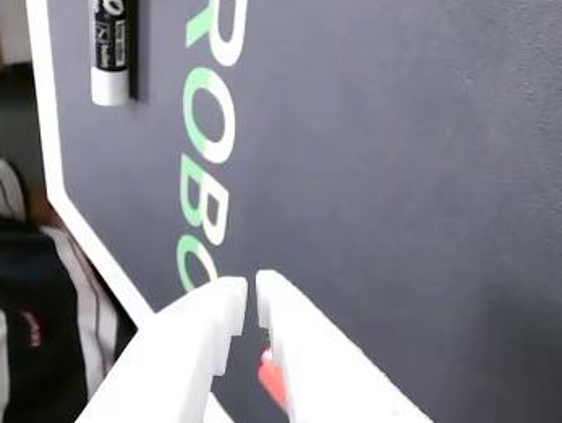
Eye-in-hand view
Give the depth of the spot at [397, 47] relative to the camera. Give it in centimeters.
Along the camera's viewing axis, the spot at [397, 47] is 11.6 cm out.
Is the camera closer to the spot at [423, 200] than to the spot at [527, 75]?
nope
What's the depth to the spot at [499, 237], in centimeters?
The spot at [499, 237] lies at roughly 11.7 cm from the camera.
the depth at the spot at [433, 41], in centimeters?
The distance between the camera and the spot at [433, 41] comes out to 11.1 cm.
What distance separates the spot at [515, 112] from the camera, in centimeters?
In camera coordinates, the spot at [515, 112] has a depth of 10.6 cm.
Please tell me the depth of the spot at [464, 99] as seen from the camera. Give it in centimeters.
The spot at [464, 99] lies at roughly 11.1 cm from the camera.
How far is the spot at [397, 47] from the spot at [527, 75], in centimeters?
The distance of the spot at [397, 47] from the spot at [527, 75] is about 3.1 cm.
